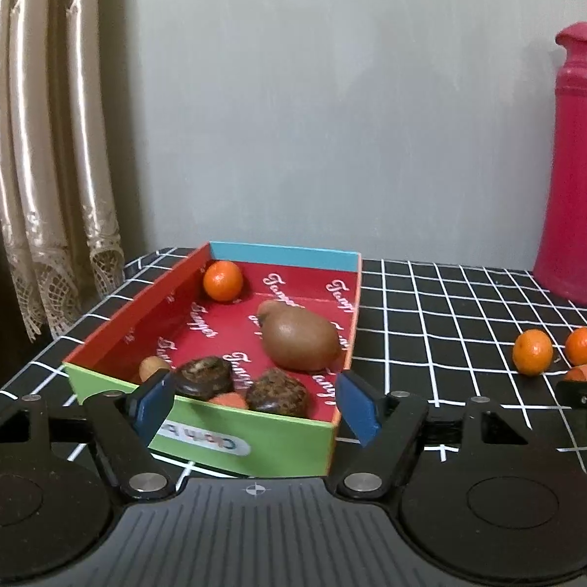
Q: Suppose the picture is shown in a mirror. Does the box at [172, 322] then appear on the right?
A: Yes
Q: Where, left or right, would the box at [172, 322] be in a left-right mirrored copy of the picture?
A: Right
